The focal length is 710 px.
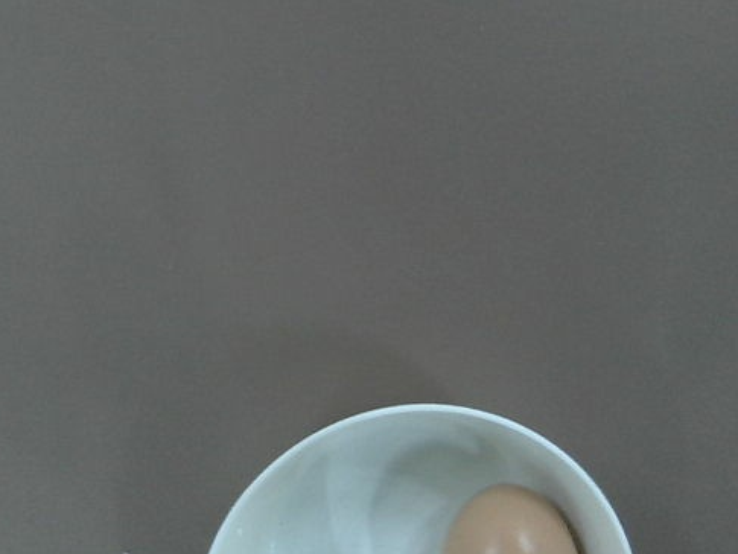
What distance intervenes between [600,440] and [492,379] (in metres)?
0.04

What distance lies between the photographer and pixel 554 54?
235 millimetres

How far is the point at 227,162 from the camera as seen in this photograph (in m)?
0.23

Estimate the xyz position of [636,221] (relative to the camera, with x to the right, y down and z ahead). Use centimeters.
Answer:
(8.9, -1.8, 23.7)

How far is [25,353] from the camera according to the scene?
0.23 m

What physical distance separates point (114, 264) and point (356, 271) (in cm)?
7.8

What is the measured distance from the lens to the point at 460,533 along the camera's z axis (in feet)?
0.68

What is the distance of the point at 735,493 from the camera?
0.24m

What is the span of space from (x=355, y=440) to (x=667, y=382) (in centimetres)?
10.8

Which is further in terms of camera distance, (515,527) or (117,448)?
(117,448)

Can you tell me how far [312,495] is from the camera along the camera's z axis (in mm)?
221

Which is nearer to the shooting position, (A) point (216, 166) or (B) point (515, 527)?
(B) point (515, 527)

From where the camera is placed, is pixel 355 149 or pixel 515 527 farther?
pixel 355 149

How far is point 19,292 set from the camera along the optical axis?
22.5 cm

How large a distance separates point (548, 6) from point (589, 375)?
122 millimetres

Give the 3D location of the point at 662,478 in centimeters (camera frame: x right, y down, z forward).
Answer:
(9.9, 6.8, 23.9)

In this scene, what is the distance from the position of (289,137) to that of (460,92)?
0.189 feet

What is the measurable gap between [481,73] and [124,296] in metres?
0.14

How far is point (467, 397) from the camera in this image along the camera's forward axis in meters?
0.23

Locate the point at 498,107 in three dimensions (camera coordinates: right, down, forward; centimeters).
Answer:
(4.2, -5.5, 23.4)

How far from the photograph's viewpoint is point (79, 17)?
0.23m
